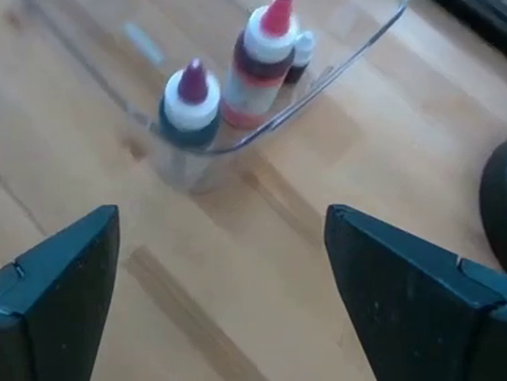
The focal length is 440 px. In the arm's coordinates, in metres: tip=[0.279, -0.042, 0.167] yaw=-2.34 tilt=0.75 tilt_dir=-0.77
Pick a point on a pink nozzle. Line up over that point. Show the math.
Pink nozzle: at (278, 14)
Spot straight below the gripper: (207, 291)
Error right in the image ≈ 0.025 m
Error up in the image ≈ 0.098 m
Image right, in the arm's axes = (cos(yaw), sin(yaw)) = (cos(-2.34), sin(-2.34)) = (-0.696, -0.718)
Image up, in the arm's axes = (-sin(yaw), cos(yaw)) = (0.718, -0.696)
Move = error right · image right + error up · image up = 0.025 · (-0.696, -0.718) + 0.098 · (0.718, -0.696) = (0.053, -0.086) m
Target = tip + move = (0.279, -0.042) + (0.053, -0.086) = (0.332, -0.128) m
Length of the move = √(0.053² + (-0.086)²) = 0.101 m
Lined up already (within 0.02 m)? 0.101 ≥ 0.02, so no
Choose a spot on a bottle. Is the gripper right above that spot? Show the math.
Bottle: at (263, 58)
Spot straight below the gripper: (207, 291)
Error right in the image ≈ 0.021 m
Error up in the image ≈ 0.089 m
Image right, in the arm's axes = (cos(yaw), sin(yaw)) = (cos(-2.34), sin(-2.34)) = (-0.696, -0.718)
Image up, in the arm's axes = (-sin(yaw), cos(yaw)) = (0.718, -0.696)
Move = error right · image right + error up · image up = 0.021 · (-0.696, -0.718) + 0.089 · (0.718, -0.696) = (0.049, -0.077) m
Target = tip + move = (0.279, -0.042) + (0.049, -0.077) = (0.328, -0.119) m
Length of the move = √(0.049² + (-0.077)²) = 0.091 m
Lined up (within 0.02 m)? 0.091 ≥ 0.02, so no
